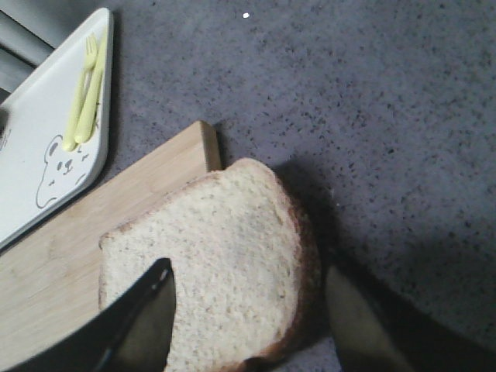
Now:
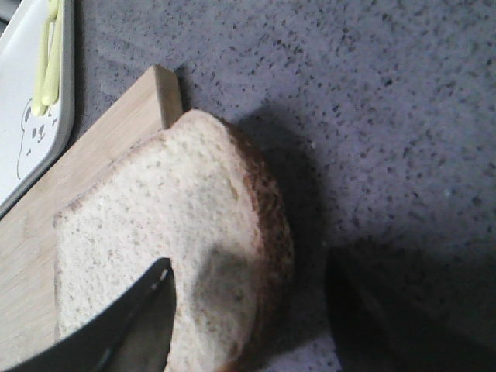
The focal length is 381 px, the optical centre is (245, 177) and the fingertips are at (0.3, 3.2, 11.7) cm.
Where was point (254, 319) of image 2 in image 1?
[295, 310]
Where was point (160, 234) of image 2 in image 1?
[212, 250]
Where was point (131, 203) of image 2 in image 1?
[185, 226]
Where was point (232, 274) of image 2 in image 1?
[276, 279]
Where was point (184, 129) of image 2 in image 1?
[237, 171]
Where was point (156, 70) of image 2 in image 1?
[202, 123]
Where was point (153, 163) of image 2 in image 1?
[206, 196]
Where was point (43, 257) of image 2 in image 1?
[72, 276]
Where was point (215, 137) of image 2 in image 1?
[264, 179]
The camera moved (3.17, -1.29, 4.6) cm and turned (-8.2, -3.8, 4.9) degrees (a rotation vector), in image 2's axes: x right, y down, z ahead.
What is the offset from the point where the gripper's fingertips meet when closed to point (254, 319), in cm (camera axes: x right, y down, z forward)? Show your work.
Same point in image 1: (295, 310)
Lens distortion: small
Without the rotation = (295, 310) rotated by (8.2, 3.8, -4.9) degrees = (327, 247)
Parallax in x = 327 - 254 = 73 px
Pixels from centre = 327 - 245 = 82 px
Depth = (focal length * move right - pixels from centre * move ahead) / parallax = (381 * 3.17 - 82 * 4.6) / 73 = (1207.77 - 377.2) / 73 = 830.57 / 73 = 11.4 cm
Right of the camera = (x - centre x) * depth / focal length = (254 - 245) * 11.4 / 381 = 0.3 cm
Down from the camera = (y - centre y) * depth / focal length = (319 - 177) * 11.4 / 381 = 4.2 cm
Offset = (right, down, depth) - fingertips = (0.3, 4.2, 11.4) - (0.3, 3.2, 11.7) = (0.0, 1.0, -0.3) cm
Between the fingers? yes
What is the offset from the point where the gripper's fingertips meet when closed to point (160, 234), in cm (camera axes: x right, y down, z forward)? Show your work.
Same point in image 1: (212, 250)
Lens distortion: small
Without the rotation = (212, 250) rotated by (8.2, 3.8, -4.9) degrees = (242, 196)
Parallax in x = 242 - 160 = 82 px
Pixels from centre = 242 - 245 = -3 px
Depth = (focal length * move right - pixels from centre * move ahead) / parallax = (381 * 3.17 - (-3) * 4.6) / 82 = (1207.77 - (-13.8)) / 82 = 1221.57 / 82 = 14.9 cm
Right of the camera = (x - centre x) * depth / focal length = (160 - 245) * 14.9 / 381 = -3.3 cm
Down from the camera = (y - centre y) * depth / focal length = (234 - 177) * 14.9 / 381 = 2.2 cm
Offset = (right, down, depth) - fingertips = (-3.3, 2.2, 14.9) - (0.3, 3.2, 11.7) = (-3.6, -1.0, 3.2) cm
Between the fingers? no
